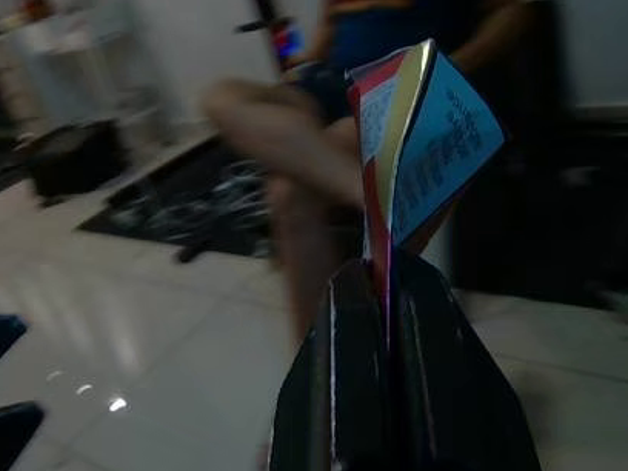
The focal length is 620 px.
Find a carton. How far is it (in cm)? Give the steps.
Pixel: (416, 153)
Opposite edges: (362, 172), (488, 161)
Span in the image = √((488 − 362)² + (172 − 161)²) = 126 px
True span ≈ 2.5 cm
Depth = focal length × true span ÷ span in the image = 620 × 2.5 ÷ 126 = 12.3 cm
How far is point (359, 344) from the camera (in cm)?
7.9
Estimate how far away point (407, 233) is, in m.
0.108
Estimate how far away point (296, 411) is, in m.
0.074
